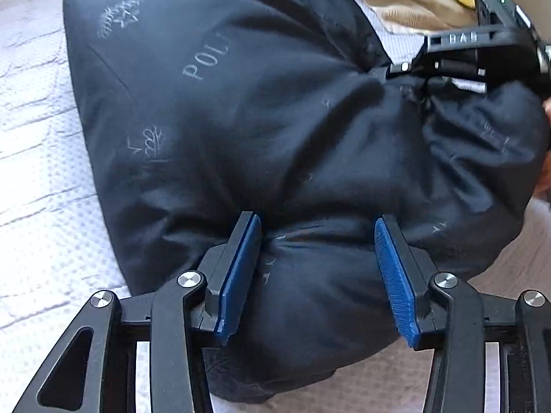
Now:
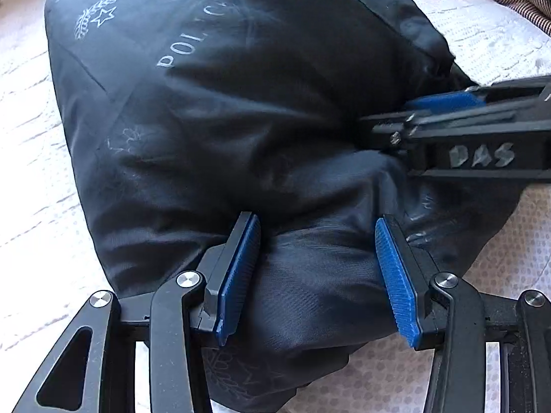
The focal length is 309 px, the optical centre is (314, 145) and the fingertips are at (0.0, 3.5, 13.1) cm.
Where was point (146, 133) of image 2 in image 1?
[163, 135]
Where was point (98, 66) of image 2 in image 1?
[122, 67]
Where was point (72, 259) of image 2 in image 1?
[76, 250]
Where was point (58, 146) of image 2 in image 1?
[64, 135]
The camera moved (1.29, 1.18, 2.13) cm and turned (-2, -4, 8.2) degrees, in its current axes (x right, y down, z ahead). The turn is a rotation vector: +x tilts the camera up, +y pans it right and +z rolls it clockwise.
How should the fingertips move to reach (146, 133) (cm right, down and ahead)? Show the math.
Match in image 1: (163, 135)
Lens distortion: too large to triangulate
Depth ≈ 10.3 cm
Right of the camera ≈ -6.3 cm
Down from the camera ≈ -0.5 cm
From the fingertips = (right, down, depth) − fingertips = (-6.3, -0.5, 10.3) − (0.0, 3.5, 13.1) = (-6.3, -4.0, -2.8) cm
Between the fingers? no
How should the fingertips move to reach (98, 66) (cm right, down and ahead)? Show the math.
Match in image 1: (122, 67)
Lens distortion: too large to triangulate
Depth ≈ 11.7 cm
Right of the camera ≈ -10.3 cm
Down from the camera ≈ -3.8 cm
From the fingertips = (right, down, depth) − fingertips = (-10.3, -3.8, 11.7) − (0.0, 3.5, 13.1) = (-10.3, -7.3, -1.4) cm
Between the fingers? no
